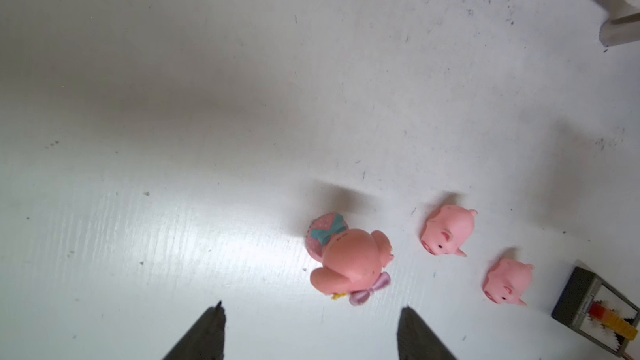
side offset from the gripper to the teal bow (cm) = right: 0.8
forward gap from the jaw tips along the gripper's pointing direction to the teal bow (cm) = 9.1
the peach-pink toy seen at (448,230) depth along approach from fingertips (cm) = 11.3
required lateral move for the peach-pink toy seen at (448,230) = right
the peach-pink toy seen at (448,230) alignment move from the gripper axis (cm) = right: 11.3; down: 5.1
